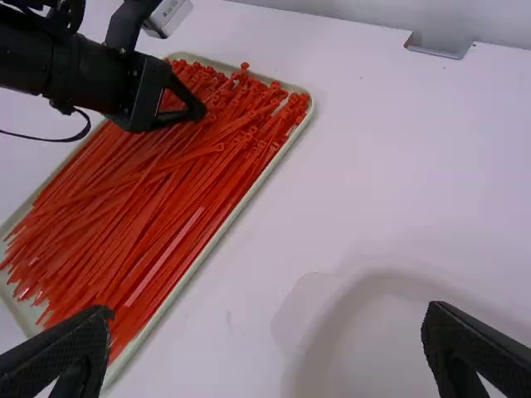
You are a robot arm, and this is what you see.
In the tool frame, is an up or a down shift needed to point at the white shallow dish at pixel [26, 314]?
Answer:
Down.
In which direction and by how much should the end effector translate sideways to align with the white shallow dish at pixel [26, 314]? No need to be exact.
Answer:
25 cm left.
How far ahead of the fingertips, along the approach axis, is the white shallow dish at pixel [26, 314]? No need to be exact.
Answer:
About 18 cm.
